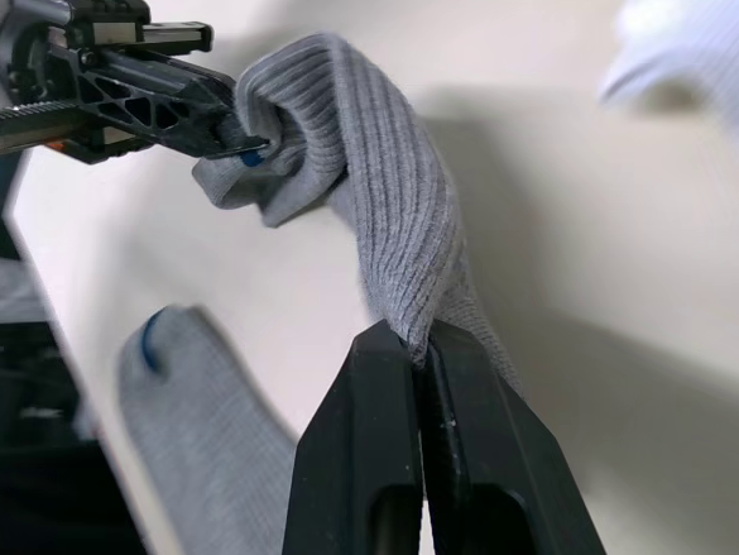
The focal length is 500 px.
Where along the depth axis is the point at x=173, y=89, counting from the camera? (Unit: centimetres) Its depth is about 16.7 centimetres.
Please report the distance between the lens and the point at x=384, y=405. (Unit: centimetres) The depth is 6.6 centimetres.
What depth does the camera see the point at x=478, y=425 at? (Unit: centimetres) Depth: 6.4 centimetres.
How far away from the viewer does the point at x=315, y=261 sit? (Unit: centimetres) Around 18.4 centimetres.
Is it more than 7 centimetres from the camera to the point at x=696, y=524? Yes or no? Yes
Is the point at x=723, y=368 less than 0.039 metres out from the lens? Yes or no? No
